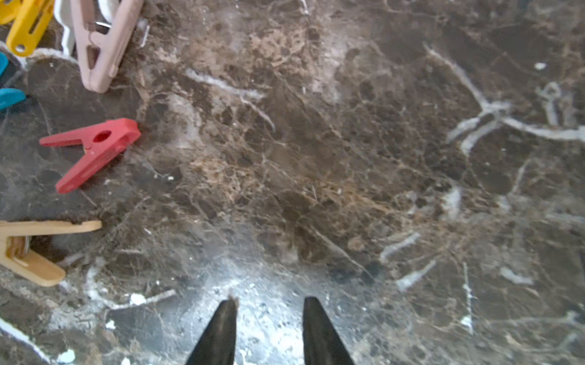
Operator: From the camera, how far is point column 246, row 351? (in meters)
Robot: 0.141 m
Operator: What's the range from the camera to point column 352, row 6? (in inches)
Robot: 5.3 in
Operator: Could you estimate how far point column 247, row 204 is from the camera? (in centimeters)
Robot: 13.8 cm
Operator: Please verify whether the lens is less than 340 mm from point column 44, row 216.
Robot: yep
